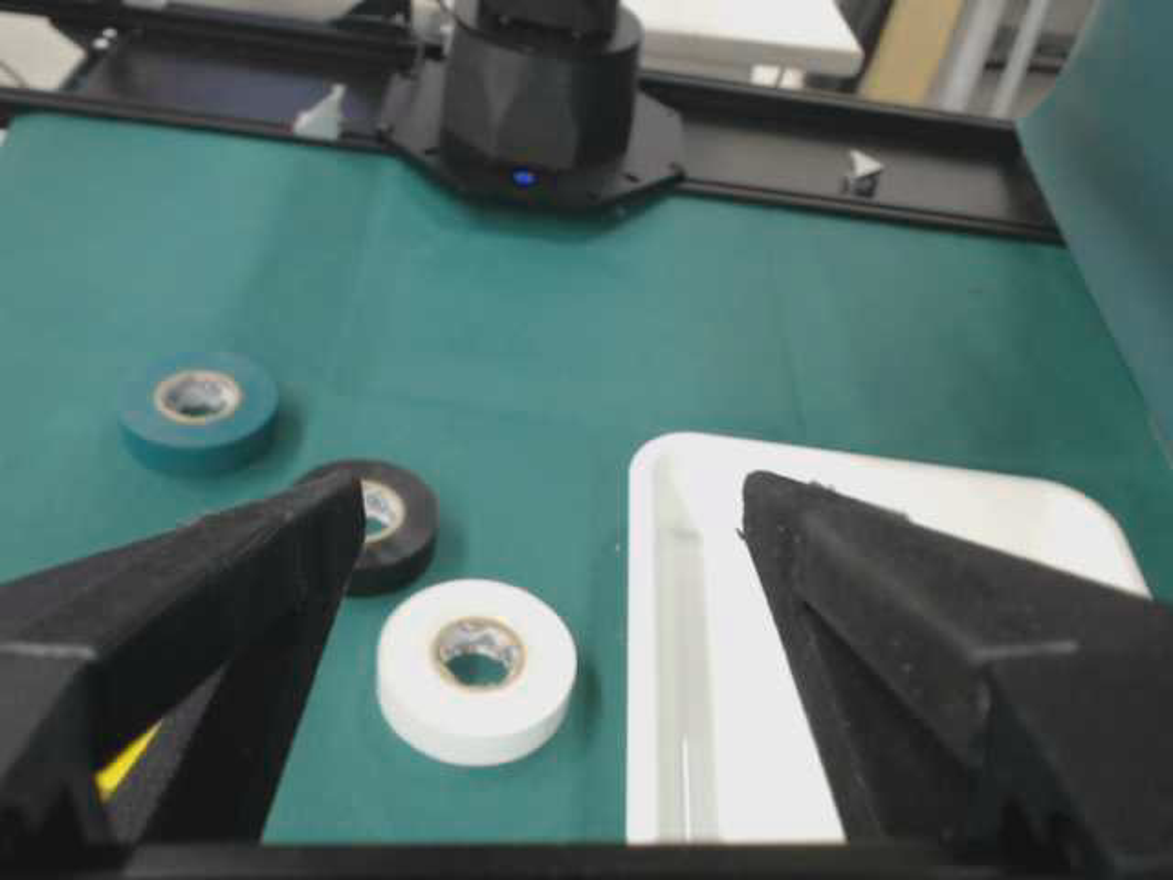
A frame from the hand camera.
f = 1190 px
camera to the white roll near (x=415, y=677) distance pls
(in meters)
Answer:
approx. 0.442 meters
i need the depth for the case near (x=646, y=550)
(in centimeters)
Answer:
approx. 47.9 centimeters
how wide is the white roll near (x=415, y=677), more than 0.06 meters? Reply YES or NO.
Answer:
YES
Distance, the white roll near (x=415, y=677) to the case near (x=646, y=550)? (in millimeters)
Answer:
approx. 105 millimeters
